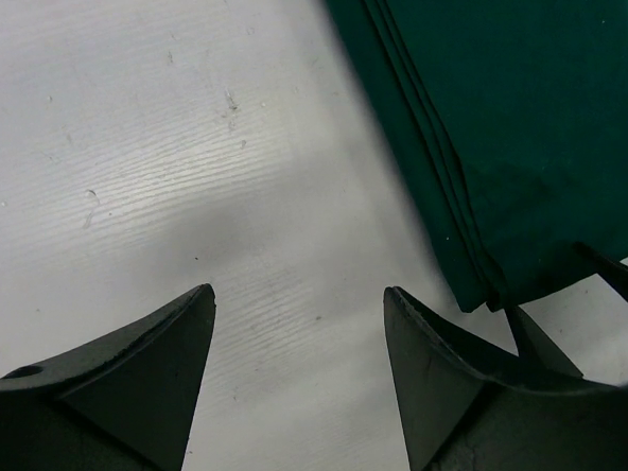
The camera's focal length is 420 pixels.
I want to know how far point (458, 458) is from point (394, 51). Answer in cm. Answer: 22.3 cm
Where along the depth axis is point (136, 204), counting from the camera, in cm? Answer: 24.3 cm
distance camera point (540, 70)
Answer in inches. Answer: 10.4 in
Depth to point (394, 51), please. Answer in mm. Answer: 241 mm
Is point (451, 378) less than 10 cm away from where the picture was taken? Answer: yes
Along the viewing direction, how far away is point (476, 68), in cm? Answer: 25.4 cm
